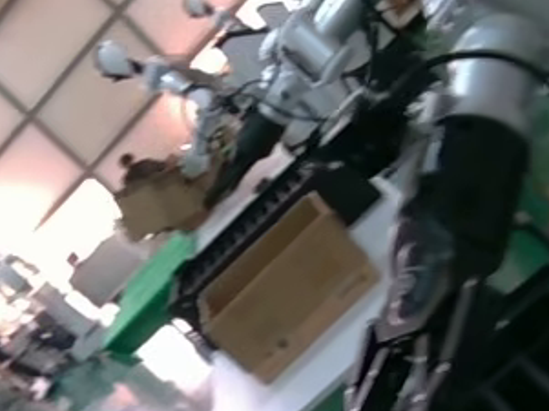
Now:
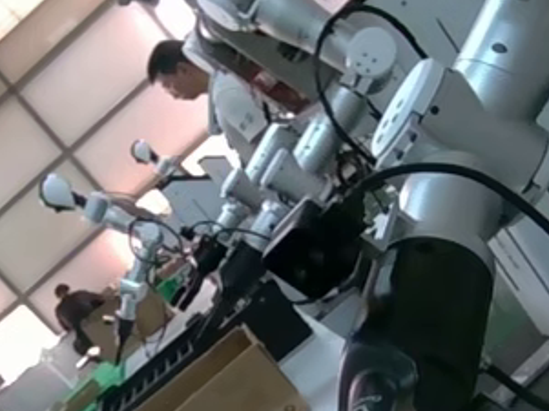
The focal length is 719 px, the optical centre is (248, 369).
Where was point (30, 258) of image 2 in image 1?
[92, 129]
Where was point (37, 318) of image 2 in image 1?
[105, 190]
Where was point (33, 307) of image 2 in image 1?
[100, 179]
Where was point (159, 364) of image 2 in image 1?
[230, 236]
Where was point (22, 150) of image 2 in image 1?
[72, 13]
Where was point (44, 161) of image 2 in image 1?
[96, 23]
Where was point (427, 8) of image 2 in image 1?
out of view
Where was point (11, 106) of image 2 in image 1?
out of view
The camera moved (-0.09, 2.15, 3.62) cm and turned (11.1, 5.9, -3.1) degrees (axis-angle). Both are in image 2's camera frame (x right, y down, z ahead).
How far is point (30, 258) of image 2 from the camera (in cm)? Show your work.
Same point in image 1: (92, 129)
Lens distortion: small
Without the rotation = (92, 129) rotated by (-11.1, -5.9, 3.1) degrees = (31, 262)
Disparity in y = 262 − 258 = 4 px, too small to triangulate
Estimated depth ≈ 669.4 cm
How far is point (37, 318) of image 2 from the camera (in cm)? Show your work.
Same point in image 1: (105, 190)
Lens distortion: small
Without the rotation = (105, 190) rotated by (-11.1, -5.9, 3.1) degrees = (38, 321)
Disparity in y = 321 − 318 = 3 px, too small to triangulate
Estimated depth ≈ 679.0 cm
